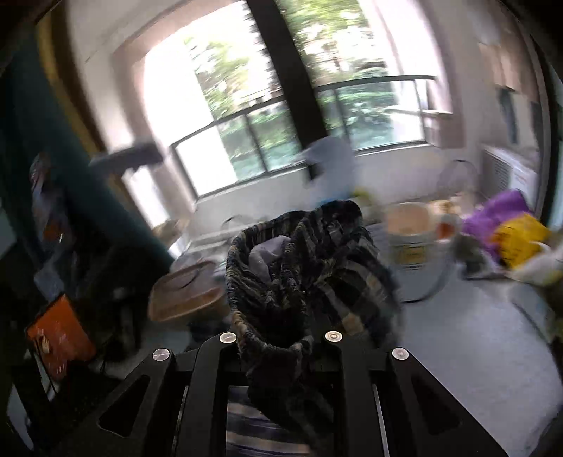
camera depth of the spot at 161,330 (centimeters): 38
the spot at 285,145 depth (centimeters): 175
farthest of the spot at 167,256 and the spot at 200,77: spot at 200,77
distance from camera to the spot at 454,161 (centimeters): 141
the spot at 236,168 depth estimate (centimeters): 190
